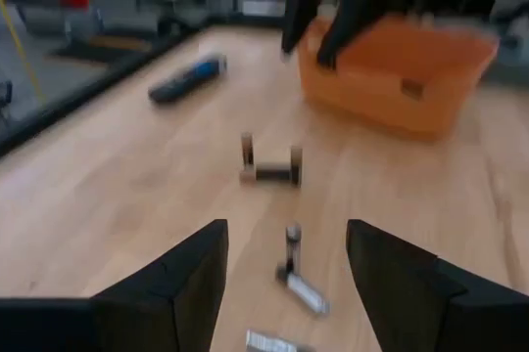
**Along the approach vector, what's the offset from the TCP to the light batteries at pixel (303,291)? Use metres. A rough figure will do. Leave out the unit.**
0.08

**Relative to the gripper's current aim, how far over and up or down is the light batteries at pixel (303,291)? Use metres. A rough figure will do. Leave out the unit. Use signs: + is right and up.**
(+0.02, -0.09)

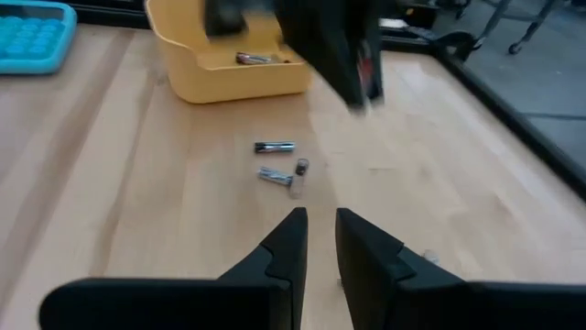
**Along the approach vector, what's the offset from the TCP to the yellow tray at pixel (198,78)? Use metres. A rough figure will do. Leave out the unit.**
0.23

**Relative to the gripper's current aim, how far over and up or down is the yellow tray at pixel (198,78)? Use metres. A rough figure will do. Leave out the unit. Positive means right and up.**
(-0.11, +0.03)

